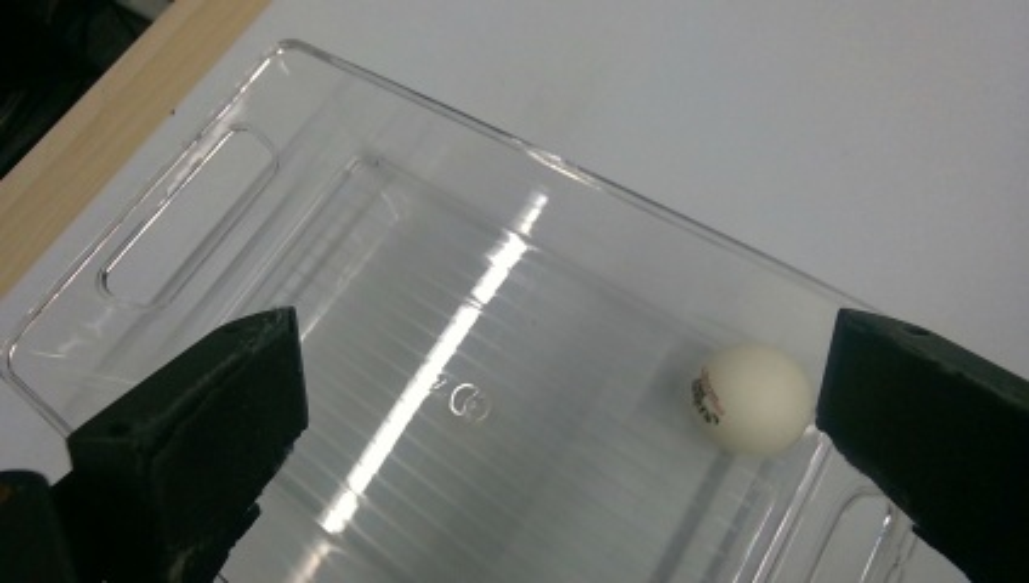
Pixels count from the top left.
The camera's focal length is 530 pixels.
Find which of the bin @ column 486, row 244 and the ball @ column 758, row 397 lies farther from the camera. The bin
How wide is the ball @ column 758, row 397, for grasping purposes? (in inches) Roughly 1.5 inches
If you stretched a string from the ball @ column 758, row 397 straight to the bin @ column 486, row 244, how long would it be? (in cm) Roughly 13.7 centimeters
